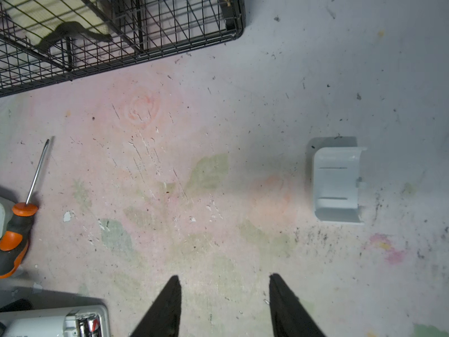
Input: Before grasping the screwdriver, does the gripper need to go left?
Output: Yes
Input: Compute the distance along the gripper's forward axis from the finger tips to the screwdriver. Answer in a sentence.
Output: Only counting the approach direction, the screwdriver is forward of the fingertip plane by 3.6 inches.
